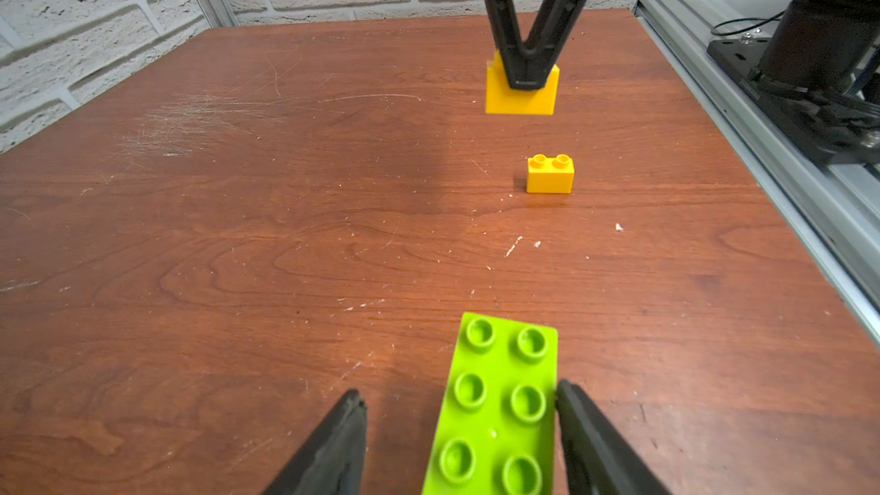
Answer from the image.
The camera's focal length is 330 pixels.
By how much, and which way, is the small yellow brick at (548, 172) off to the side of the gripper?
(a) right 58 millimeters (b) left 58 millimeters
a
Tell me the up/down offset of the green lego block at (493, 442) relative to the end effector's line of sight in the wrist image.
Down 7 millimeters
In the left-right direction, how far is the green lego block at (493, 442) from the fingers?
Right 8 millimeters
In gripper-forward terms, how far away is the small yellow brick at (548, 172) from the tips?
(a) 152 millimeters (b) 398 millimeters (c) 646 millimeters (d) 246 millimeters
a
